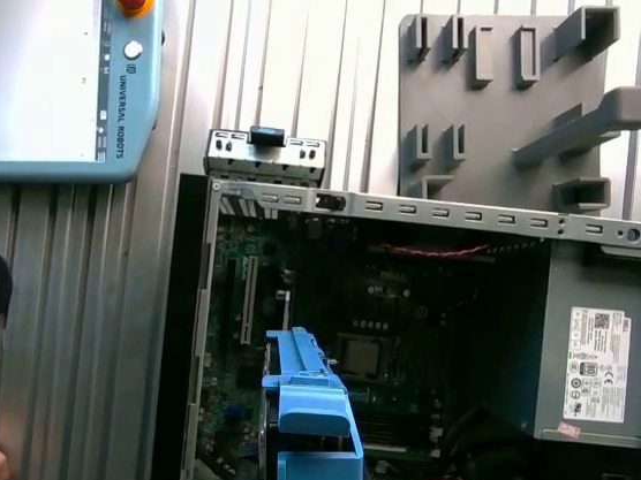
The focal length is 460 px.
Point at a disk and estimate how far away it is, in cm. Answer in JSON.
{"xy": [309, 403], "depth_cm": 11.1}
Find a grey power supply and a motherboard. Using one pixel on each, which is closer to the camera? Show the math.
Grey power supply: at (583, 347), depth ≈ 31.2 cm
Motherboard: at (364, 312), depth ≈ 44.9 cm
Depths: 31.2 < 44.9
Closer: grey power supply
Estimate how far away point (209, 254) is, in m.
0.302
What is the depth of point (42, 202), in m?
0.469
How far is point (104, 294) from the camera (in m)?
0.469
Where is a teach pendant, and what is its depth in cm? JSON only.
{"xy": [43, 81], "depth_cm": 44.1}
